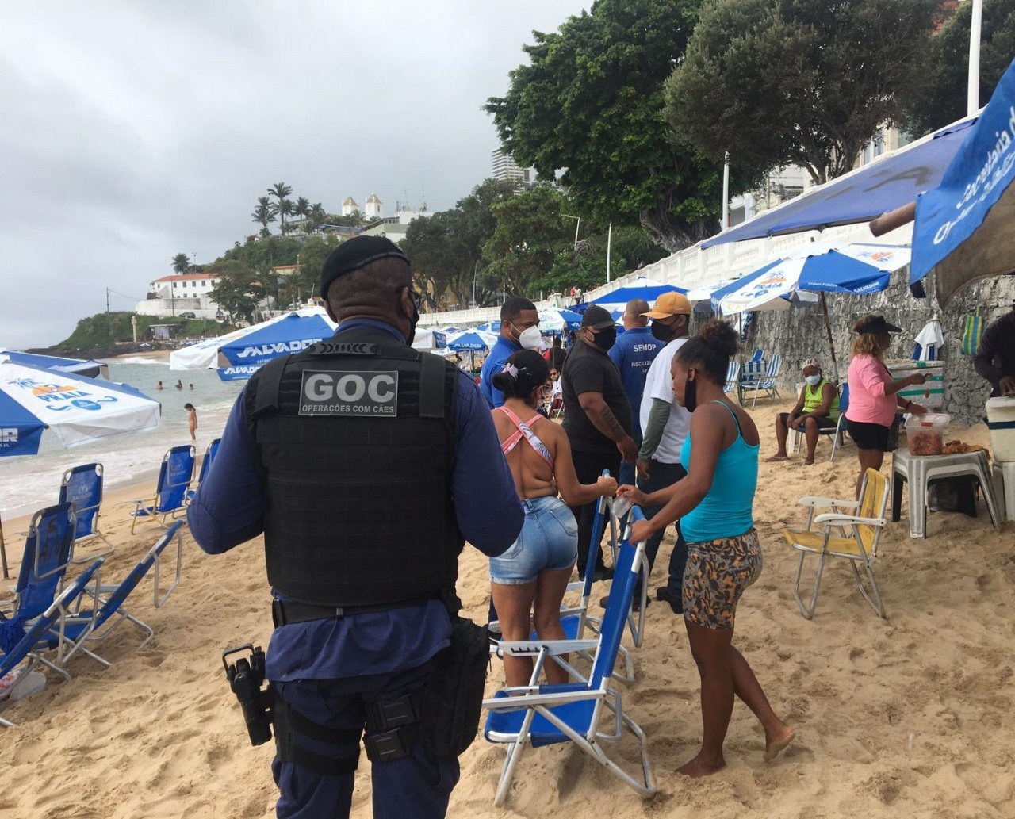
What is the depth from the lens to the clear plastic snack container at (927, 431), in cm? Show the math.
Edge pixels: (904, 424), (949, 424)
Actual span parallel to the image plane ≈ 30.0 cm
Span in the image = 949 − 904 = 45 px
Focal length ≈ 720 px
Distance = focal length × actual span / span in the image = 720 × 30.0 / 45 = 480.0 cm
